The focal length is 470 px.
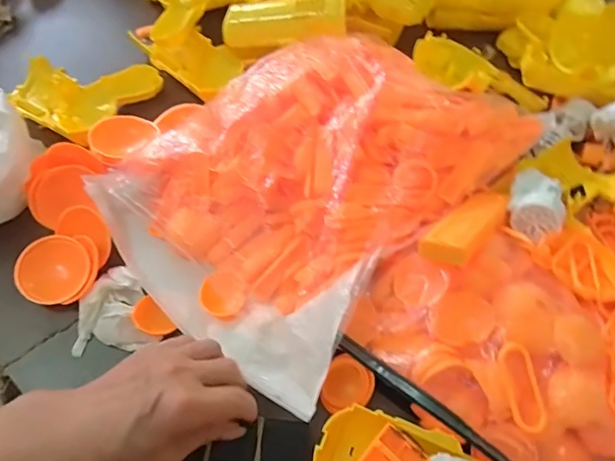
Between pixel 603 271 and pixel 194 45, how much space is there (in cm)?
43.2

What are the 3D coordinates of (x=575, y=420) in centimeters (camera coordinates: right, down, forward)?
(16.8, 11.9, 30.0)

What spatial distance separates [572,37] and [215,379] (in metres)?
0.45

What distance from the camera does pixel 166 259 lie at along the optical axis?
38.2 cm

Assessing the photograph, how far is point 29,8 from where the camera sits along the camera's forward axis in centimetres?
56.5

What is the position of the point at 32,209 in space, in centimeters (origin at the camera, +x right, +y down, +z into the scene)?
(-22.7, -1.7, 38.0)

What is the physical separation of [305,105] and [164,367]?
0.763 feet

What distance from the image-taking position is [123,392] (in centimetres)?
26.4

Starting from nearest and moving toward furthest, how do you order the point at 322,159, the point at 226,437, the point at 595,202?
1. the point at 226,437
2. the point at 322,159
3. the point at 595,202

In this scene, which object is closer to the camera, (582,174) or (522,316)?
(522,316)

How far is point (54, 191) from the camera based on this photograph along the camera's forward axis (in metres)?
0.39

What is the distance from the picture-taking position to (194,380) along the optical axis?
0.28m

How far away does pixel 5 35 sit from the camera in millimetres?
519

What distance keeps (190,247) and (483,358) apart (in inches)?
9.32

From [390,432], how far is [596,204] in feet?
0.90

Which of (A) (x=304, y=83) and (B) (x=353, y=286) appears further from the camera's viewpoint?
(A) (x=304, y=83)

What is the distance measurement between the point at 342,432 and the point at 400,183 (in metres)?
0.19

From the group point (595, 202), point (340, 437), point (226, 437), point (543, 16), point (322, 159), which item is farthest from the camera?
point (543, 16)

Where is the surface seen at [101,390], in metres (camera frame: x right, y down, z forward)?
(-0.119, 0.093, 0.267)

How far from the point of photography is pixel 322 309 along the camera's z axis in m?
0.33

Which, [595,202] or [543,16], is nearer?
[595,202]

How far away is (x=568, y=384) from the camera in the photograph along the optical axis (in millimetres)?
302

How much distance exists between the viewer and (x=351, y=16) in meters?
0.53
